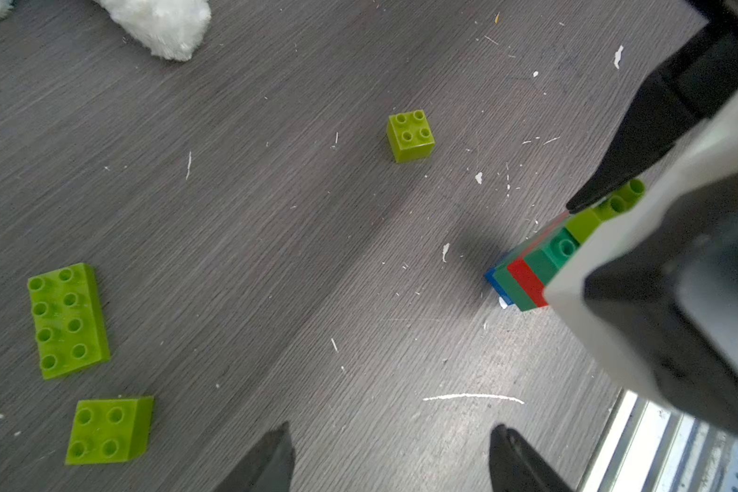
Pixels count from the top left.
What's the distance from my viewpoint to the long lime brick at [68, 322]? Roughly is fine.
195 mm
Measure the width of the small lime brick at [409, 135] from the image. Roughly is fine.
35 mm
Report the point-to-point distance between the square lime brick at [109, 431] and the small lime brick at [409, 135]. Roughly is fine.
270 mm
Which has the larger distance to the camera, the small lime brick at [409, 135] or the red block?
the small lime brick
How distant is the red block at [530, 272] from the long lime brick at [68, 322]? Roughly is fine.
283 mm
